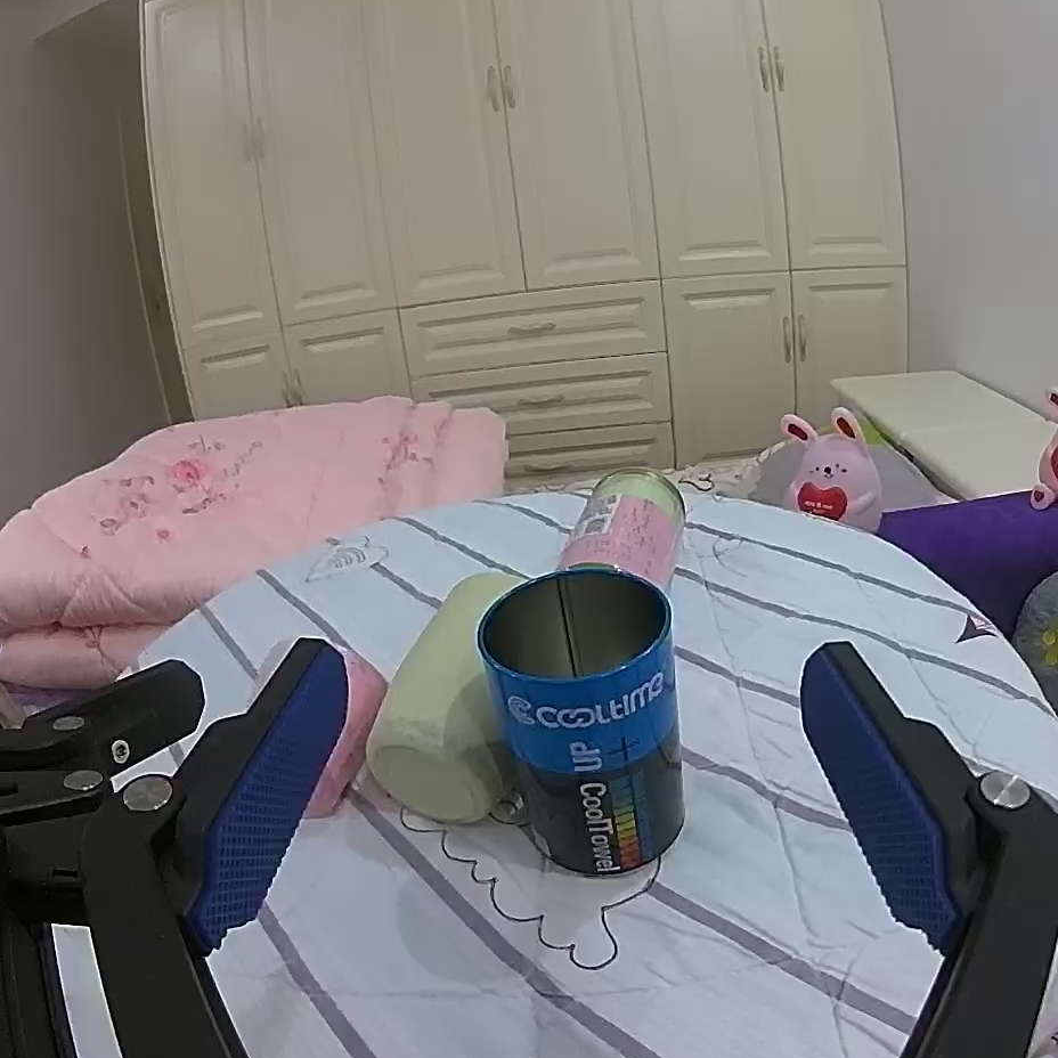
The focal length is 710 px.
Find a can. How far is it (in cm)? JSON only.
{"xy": [574, 645], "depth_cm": 26.6}
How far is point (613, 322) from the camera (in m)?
2.087
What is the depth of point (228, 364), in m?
2.130
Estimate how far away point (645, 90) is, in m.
1.849
